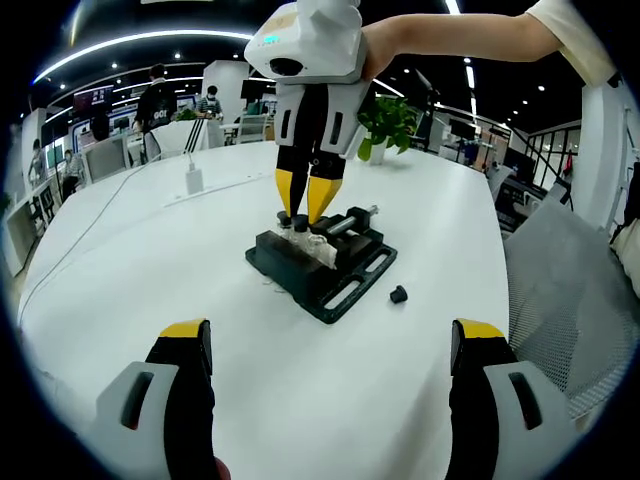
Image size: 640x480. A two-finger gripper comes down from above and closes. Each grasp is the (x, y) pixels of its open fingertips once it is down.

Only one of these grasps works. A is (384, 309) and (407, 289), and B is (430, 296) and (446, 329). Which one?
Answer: A

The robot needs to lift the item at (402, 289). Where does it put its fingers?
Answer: [[393, 286], [401, 310]]

